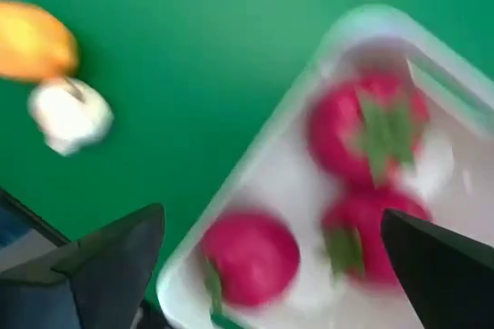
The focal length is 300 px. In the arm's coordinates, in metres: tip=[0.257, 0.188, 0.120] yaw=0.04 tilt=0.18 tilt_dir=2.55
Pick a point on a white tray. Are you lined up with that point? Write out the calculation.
White tray: at (256, 183)
Going straight down, the gripper lands at: (284, 151)
Error right in the picture ~ -0.020 m
Error up in the picture ~ -0.026 m
Picture right, in the arm's axes = (cos(yaw), sin(yaw)) = (cos(0.04), sin(0.04)) = (0.999, 0.040)
Picture up, in the arm's axes = (-sin(yaw), cos(yaw)) = (-0.040, 0.999)
Move = error right * picture right + error up * picture up = -0.020 * (0.999, 0.040) + (-0.026) * (-0.040, 0.999) = (-0.019, -0.027) m
Target = tip + move = (0.257, 0.188) + (-0.019, -0.027) = (0.238, 0.161) m
Distance to move = sqrt((-0.019)**2 + (-0.027)**2) = 0.033 m
Lined up (within 0.02 m)? 0.033 >= 0.02, so no
